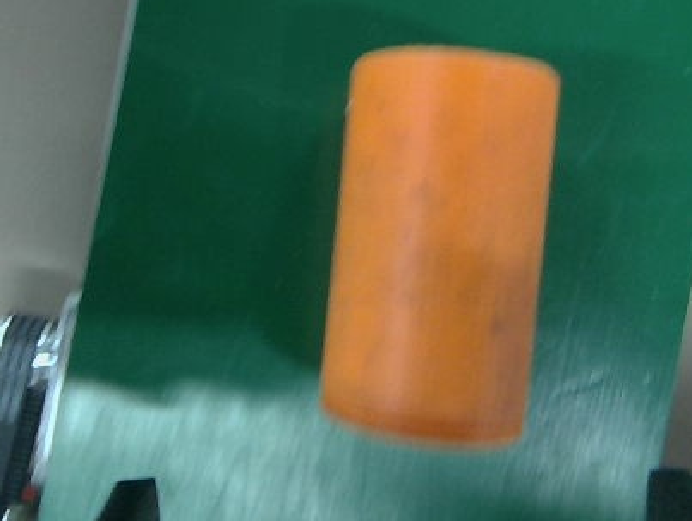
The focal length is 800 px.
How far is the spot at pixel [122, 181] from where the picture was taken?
7.4 in.

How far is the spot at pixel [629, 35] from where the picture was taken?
7.7 in.

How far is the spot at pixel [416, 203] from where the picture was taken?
6.6 in.

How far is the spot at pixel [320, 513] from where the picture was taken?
7.9 in.

